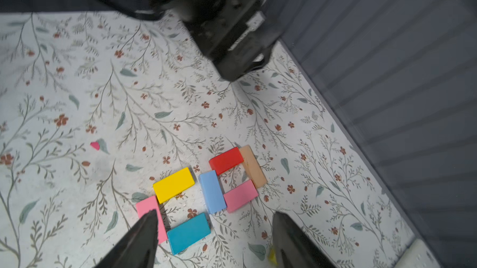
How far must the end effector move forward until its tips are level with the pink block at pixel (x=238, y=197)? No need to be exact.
It's 16 centimeters.
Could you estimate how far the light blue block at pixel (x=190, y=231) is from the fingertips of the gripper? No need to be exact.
My estimate: 20 centimeters.
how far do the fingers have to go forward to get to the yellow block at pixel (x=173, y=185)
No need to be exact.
About 15 centimeters, forward only.
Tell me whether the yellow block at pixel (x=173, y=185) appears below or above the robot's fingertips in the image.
In the image, the yellow block at pixel (x=173, y=185) is above the robot's fingertips.
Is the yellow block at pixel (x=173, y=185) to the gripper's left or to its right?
Hmm, left.
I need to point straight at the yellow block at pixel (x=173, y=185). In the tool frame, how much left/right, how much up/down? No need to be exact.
You'd move 7 centimeters left and 13 centimeters down.
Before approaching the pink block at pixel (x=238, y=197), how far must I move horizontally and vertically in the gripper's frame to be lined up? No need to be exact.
Go 3 centimeters right and 16 centimeters down.
